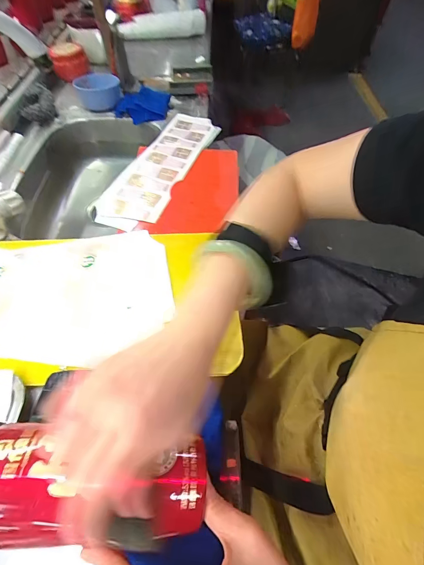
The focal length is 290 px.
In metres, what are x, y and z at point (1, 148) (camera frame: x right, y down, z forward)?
(-0.460, -0.293, 0.626)

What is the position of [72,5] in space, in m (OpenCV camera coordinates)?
(-0.557, -1.108, 1.147)

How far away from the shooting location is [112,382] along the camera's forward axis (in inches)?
6.97

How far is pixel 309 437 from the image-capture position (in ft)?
1.148

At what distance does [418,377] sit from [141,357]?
17.9 centimetres

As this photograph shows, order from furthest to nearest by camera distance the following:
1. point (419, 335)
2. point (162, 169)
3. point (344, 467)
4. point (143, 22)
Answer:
point (143, 22)
point (162, 169)
point (344, 467)
point (419, 335)

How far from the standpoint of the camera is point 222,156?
2.061ft

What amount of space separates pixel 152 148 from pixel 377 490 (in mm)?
672

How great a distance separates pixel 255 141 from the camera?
109.5 cm

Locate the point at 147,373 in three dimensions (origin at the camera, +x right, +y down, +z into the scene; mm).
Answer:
(-42, 59, 186)

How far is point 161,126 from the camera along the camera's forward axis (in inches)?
28.25

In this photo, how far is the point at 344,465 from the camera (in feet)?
0.704

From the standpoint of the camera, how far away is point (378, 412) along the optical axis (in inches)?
7.54

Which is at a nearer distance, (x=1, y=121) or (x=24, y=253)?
(x=24, y=253)

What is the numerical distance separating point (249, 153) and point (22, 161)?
71.8cm

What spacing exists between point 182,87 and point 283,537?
989mm

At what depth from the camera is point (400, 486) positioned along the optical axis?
0.502ft

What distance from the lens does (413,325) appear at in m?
0.203

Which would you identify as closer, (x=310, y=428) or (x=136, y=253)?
(x=310, y=428)

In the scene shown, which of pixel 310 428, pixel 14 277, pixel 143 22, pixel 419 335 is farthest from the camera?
pixel 143 22

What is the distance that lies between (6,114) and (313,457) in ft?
2.915

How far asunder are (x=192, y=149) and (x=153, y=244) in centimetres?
28.7

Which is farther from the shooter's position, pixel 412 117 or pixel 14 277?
pixel 14 277
